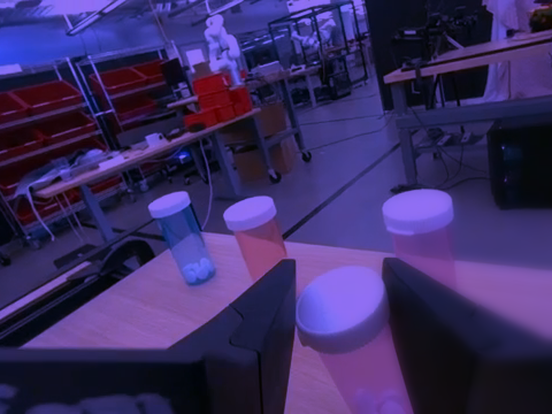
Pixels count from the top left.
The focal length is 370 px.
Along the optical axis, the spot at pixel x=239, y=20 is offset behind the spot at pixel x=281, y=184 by two hundred thirteen centimetres.
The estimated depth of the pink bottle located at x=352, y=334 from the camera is nine centimetres.
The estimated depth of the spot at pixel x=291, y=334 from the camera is nine centimetres.
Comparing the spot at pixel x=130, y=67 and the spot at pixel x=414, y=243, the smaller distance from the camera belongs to the spot at pixel x=414, y=243.
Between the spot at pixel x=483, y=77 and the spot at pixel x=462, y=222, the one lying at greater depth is the spot at pixel x=483, y=77.
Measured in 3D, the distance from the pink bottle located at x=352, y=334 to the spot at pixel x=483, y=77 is four hundred eight centimetres.
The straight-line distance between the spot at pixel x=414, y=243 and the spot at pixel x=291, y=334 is seven centimetres.
